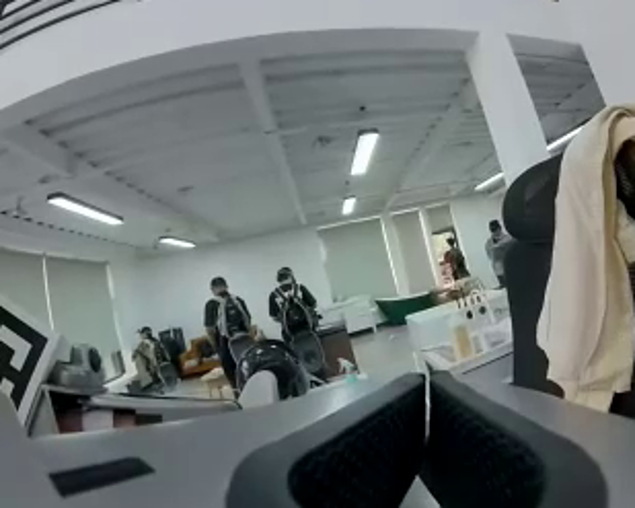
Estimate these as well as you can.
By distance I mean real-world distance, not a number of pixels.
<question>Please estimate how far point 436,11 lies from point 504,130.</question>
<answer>0.886 m</answer>
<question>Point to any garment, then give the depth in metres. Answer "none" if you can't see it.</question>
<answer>601,245, 0.261 m</answer>
